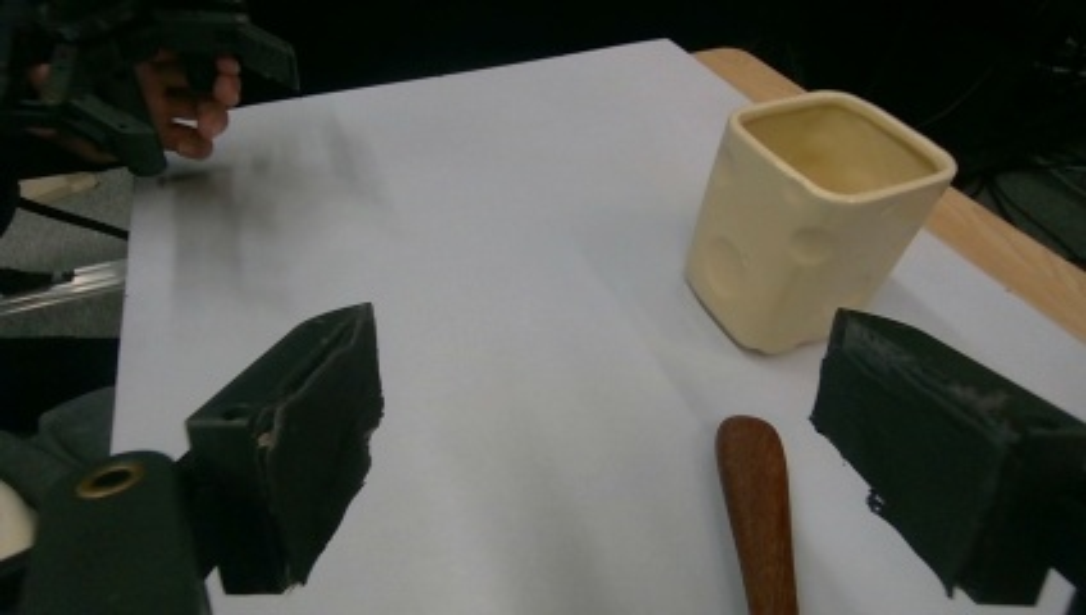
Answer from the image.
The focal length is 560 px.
Ignore everything else; how wide is the cup at pixel x=815, y=226?
104 millimetres
How much is the distance from the handle at pixel x=751, y=465 to the cup at pixel x=815, y=226?
106 millimetres
